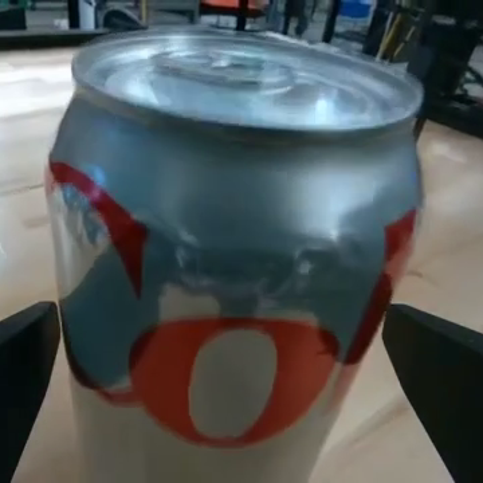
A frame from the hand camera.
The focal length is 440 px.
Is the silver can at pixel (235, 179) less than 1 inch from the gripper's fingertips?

nope

